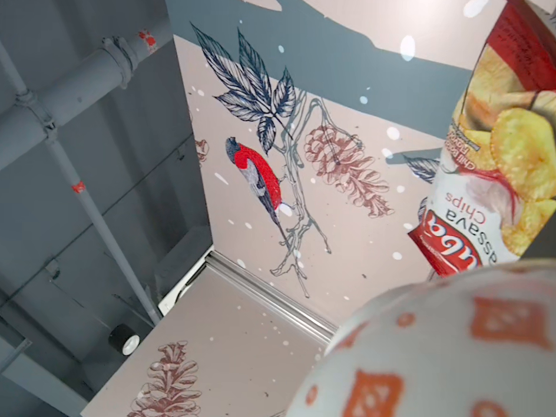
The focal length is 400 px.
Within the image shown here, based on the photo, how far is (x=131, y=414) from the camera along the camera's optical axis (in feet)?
2.70

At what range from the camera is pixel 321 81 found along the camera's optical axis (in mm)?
556

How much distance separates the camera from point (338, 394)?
0.210 ft

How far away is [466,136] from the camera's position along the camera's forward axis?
345 mm

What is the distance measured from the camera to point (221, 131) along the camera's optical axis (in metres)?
0.75

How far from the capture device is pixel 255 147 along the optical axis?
719 mm

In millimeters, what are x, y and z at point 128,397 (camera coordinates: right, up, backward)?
(-336, -400, -846)

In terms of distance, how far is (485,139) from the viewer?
0.33m

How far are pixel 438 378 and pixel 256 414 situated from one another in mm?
862

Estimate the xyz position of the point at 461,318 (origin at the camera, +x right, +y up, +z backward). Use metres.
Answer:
(0.029, -0.017, -0.063)

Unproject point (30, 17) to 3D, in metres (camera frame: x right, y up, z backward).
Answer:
(-1.412, 1.006, -2.319)

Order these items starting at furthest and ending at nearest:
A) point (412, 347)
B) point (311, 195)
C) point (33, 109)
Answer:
point (33, 109), point (311, 195), point (412, 347)

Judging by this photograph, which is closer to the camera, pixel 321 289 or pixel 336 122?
pixel 336 122

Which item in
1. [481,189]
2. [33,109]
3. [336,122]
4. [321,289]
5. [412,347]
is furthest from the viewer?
[33,109]

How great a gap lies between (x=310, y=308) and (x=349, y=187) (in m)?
0.39

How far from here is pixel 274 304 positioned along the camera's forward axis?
3.146ft

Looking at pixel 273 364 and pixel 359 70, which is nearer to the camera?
pixel 359 70

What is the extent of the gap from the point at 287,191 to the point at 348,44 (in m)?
0.29

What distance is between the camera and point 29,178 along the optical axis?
262.1 centimetres

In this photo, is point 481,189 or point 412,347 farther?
point 481,189

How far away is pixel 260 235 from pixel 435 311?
81.8 centimetres

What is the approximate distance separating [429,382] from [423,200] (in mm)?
539

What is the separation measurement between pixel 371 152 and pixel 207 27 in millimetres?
302
